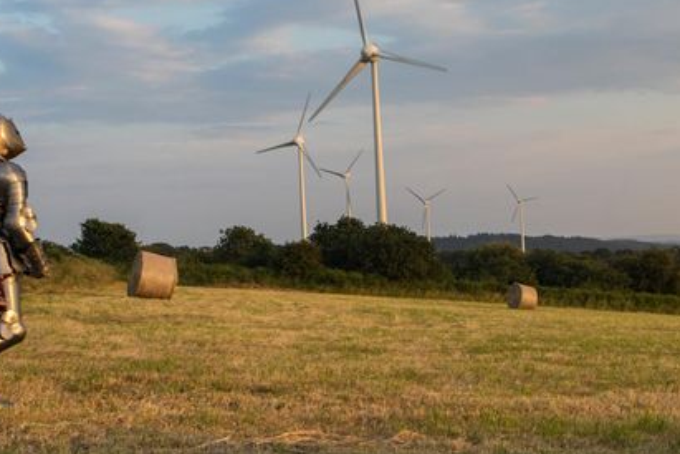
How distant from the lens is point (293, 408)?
9.40 metres

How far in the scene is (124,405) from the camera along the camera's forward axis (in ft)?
30.3

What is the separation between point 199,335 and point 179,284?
2691cm

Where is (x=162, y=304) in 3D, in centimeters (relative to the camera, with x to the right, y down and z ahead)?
(-448, 195, 2718)

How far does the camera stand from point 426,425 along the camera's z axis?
862cm

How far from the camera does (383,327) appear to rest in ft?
71.1

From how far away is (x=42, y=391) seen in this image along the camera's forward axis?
993cm

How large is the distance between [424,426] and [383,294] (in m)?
40.8

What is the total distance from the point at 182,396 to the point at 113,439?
2607 millimetres

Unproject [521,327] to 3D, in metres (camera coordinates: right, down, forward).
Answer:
(3.98, 2.19, 23.71)

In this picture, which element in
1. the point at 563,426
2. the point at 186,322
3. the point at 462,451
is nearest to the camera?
the point at 462,451

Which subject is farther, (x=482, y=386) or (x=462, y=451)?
(x=482, y=386)

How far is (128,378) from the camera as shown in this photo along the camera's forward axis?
11.0 m

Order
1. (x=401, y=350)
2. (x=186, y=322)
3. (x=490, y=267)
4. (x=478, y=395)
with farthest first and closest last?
(x=490, y=267)
(x=186, y=322)
(x=401, y=350)
(x=478, y=395)

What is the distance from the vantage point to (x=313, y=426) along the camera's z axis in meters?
8.49

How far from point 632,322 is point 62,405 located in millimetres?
24380

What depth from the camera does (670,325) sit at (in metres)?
30.0

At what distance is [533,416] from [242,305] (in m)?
19.7

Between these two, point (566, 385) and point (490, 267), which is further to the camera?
point (490, 267)

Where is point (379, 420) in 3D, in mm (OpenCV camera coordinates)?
(325, 1582, 8875)

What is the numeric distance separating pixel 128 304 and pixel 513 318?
984cm

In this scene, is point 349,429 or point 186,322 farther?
point 186,322

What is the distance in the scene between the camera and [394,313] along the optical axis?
27805mm
